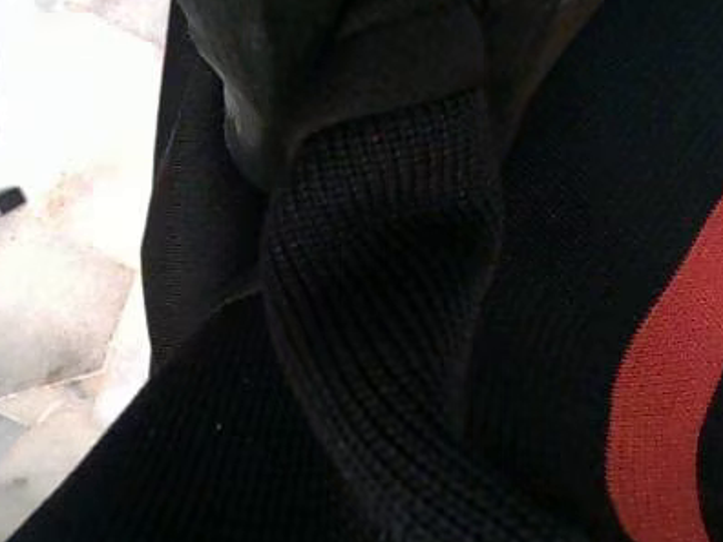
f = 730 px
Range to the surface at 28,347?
0.945 m
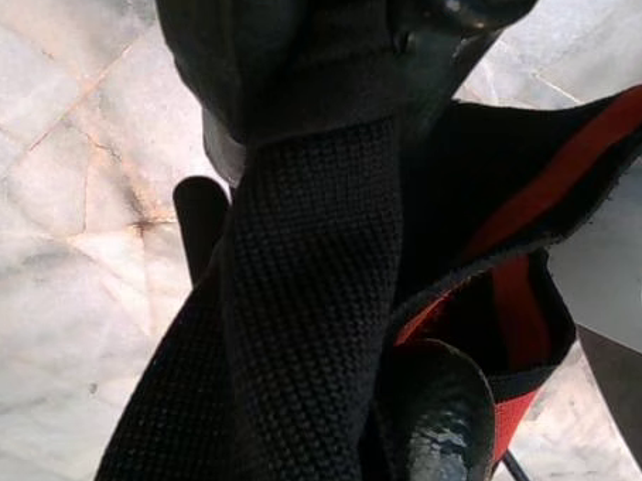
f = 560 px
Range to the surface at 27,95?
0.793 m
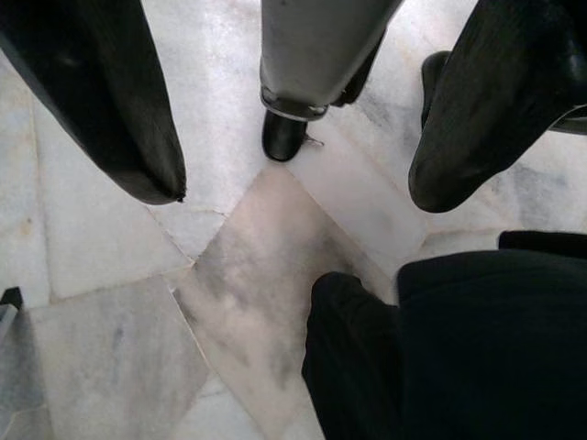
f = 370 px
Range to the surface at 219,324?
0.631 m
